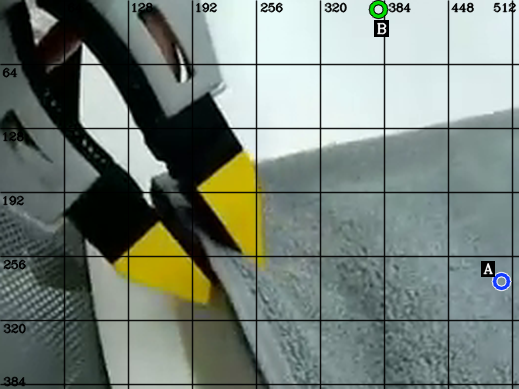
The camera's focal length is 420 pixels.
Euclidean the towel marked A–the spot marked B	35 centimeters
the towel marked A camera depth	15 centimeters
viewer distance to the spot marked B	40 centimeters
